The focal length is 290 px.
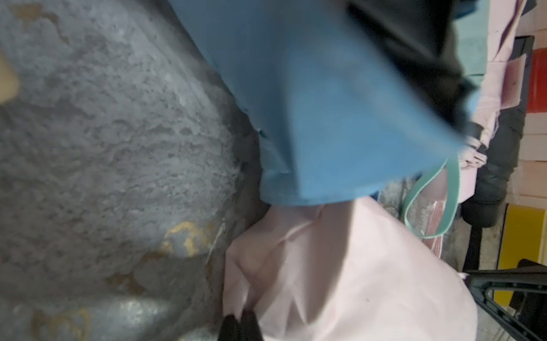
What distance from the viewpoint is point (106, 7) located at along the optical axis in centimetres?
7.0

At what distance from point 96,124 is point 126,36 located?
2.4cm

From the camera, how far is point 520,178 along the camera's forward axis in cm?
56.0

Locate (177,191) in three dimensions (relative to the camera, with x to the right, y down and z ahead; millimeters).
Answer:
(-31, 6, 89)

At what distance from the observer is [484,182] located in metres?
0.289

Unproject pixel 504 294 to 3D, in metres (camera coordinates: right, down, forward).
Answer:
(0.190, 0.097, 0.268)

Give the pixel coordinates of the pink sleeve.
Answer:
[348,299]

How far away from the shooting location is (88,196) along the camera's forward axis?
7.1 centimetres

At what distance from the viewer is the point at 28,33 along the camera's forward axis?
59mm

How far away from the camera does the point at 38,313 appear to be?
0.215 feet

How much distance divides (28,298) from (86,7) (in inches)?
2.73

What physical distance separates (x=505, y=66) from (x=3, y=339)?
0.285 metres

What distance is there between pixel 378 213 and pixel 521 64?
0.606ft

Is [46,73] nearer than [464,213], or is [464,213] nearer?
[46,73]

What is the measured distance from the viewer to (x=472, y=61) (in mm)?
156

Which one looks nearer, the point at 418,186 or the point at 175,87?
the point at 175,87

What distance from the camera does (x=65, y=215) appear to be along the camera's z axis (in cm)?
6.8

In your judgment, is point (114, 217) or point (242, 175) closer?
point (114, 217)
